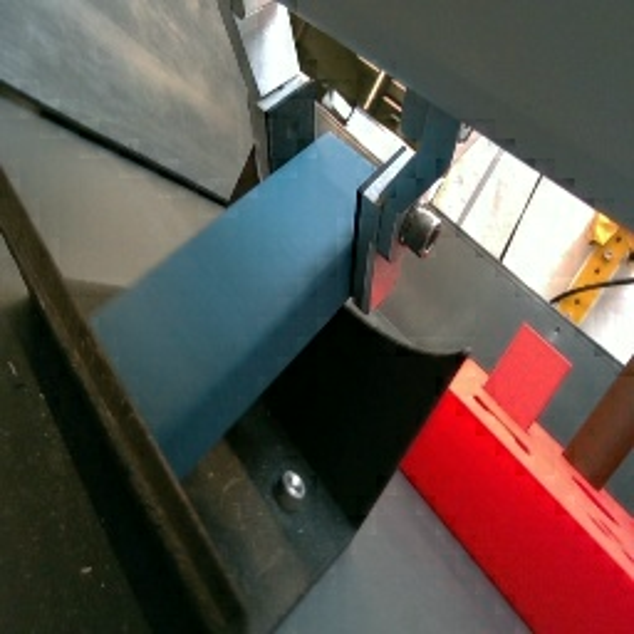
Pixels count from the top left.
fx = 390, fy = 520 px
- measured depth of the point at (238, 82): 47.1 cm
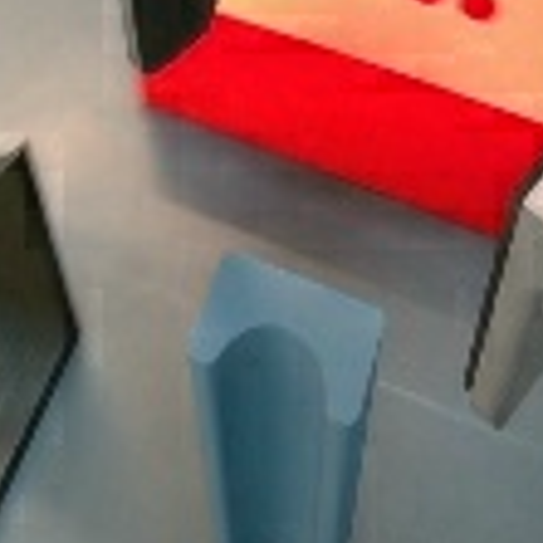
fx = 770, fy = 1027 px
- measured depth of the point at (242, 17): 28.8 cm
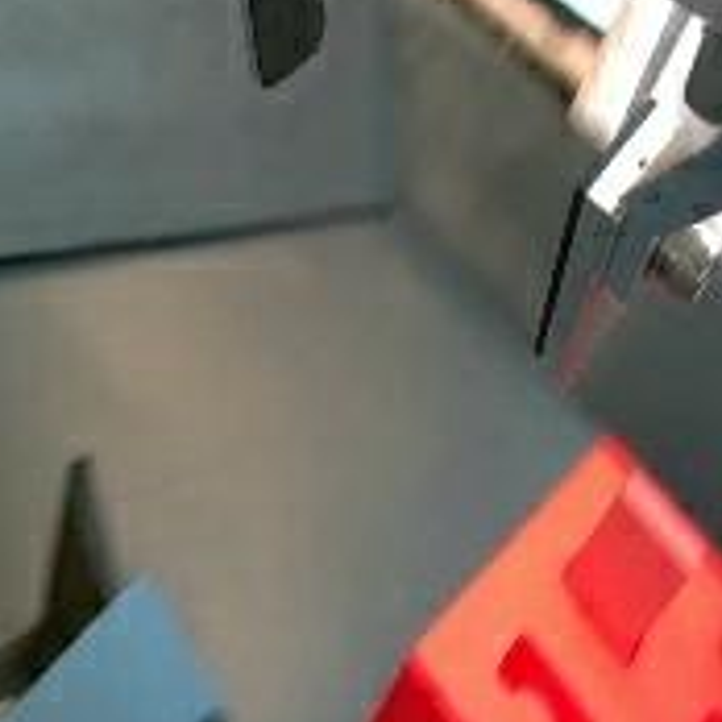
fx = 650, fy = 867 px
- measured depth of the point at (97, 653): 18.4 cm
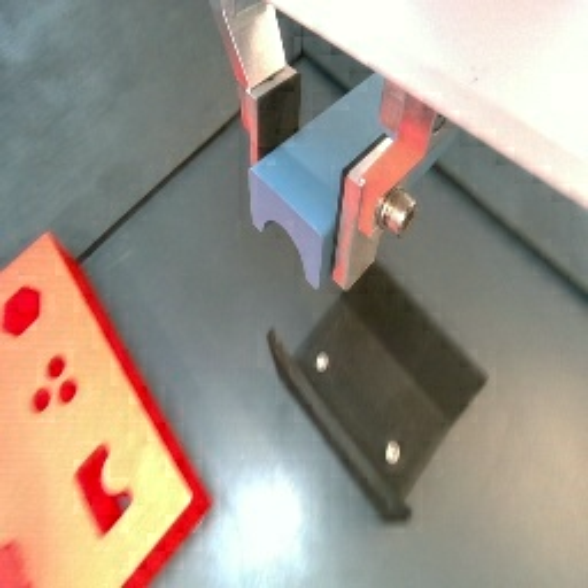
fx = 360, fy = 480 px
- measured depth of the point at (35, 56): 32.1 cm
